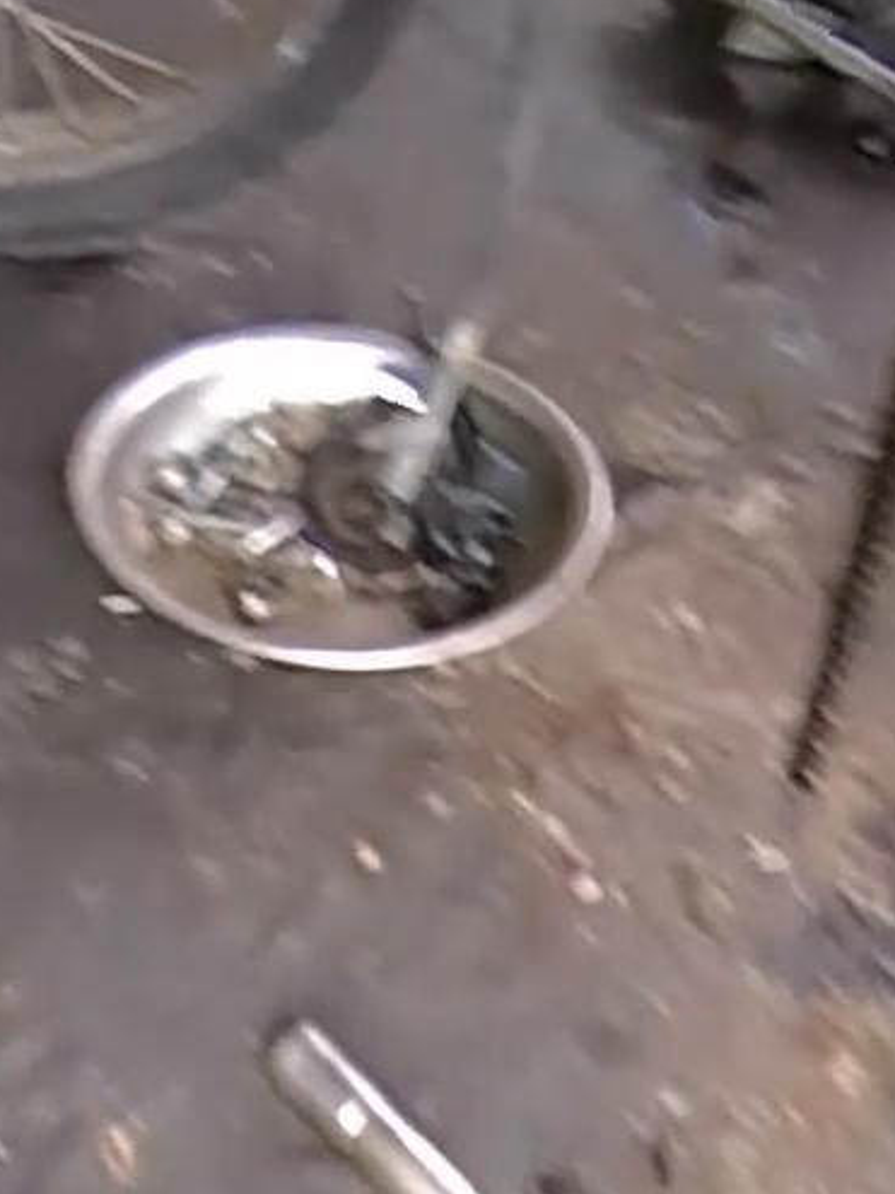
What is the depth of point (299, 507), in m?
0.635
